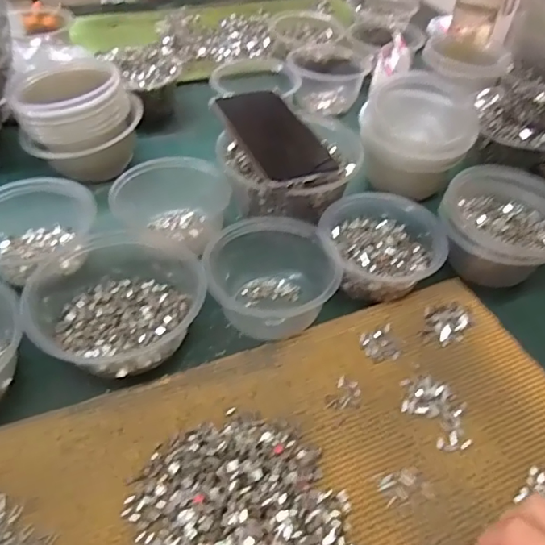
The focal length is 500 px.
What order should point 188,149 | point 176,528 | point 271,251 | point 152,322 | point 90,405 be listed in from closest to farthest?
point 176,528, point 90,405, point 152,322, point 271,251, point 188,149

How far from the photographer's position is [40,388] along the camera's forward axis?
0.402 meters

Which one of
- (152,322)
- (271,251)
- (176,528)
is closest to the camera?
(176,528)

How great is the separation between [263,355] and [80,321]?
0.503 feet

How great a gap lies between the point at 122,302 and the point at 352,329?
0.658 ft

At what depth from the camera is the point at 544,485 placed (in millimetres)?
346

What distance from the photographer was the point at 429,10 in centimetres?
102.5

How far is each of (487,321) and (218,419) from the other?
251 millimetres

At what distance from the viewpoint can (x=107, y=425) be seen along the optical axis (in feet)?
1.206

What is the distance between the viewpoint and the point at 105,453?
1.157 ft

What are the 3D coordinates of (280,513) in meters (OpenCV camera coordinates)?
(0.005, 0.155, 0.323)

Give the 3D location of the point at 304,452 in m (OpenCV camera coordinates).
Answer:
(0.023, 0.127, 0.356)

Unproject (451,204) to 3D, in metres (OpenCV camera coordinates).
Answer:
(0.164, -0.062, 0.460)

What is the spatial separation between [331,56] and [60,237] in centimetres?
48.2

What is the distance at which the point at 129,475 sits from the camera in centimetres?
34.2

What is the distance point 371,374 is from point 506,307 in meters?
0.183

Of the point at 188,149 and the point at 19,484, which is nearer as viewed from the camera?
the point at 19,484

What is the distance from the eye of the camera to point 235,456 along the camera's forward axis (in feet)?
1.122

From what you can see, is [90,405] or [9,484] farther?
[90,405]

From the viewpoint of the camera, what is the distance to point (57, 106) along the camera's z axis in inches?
20.79

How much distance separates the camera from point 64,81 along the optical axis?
1.760ft

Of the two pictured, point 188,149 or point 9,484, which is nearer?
point 9,484

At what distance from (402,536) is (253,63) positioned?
575 mm
